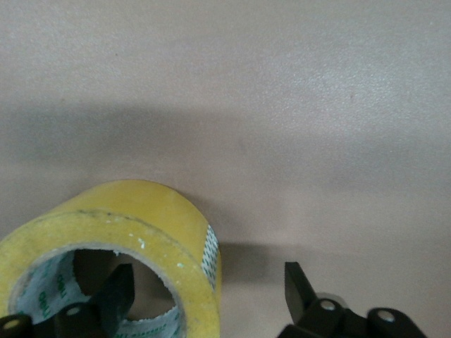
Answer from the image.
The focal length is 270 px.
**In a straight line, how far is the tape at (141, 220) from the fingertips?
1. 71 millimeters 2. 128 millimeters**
1.

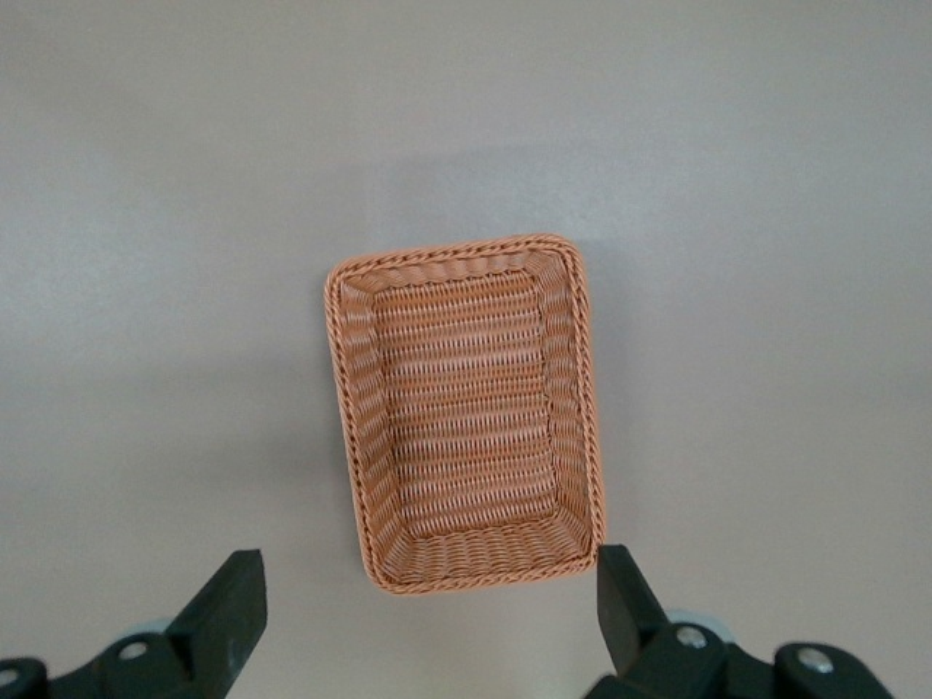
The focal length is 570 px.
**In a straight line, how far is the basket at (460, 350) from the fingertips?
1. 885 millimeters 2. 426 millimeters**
2.

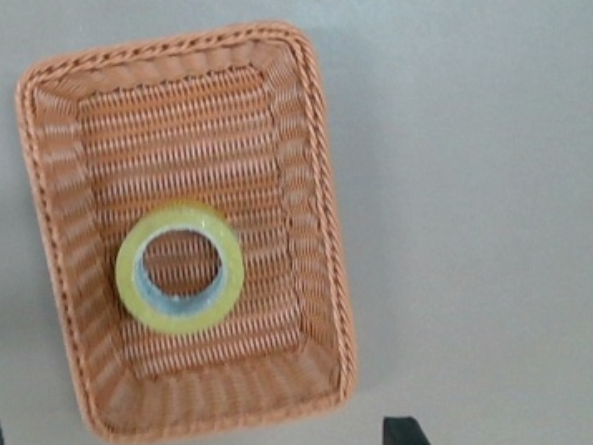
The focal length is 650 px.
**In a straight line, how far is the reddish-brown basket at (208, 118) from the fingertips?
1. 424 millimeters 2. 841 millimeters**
1.

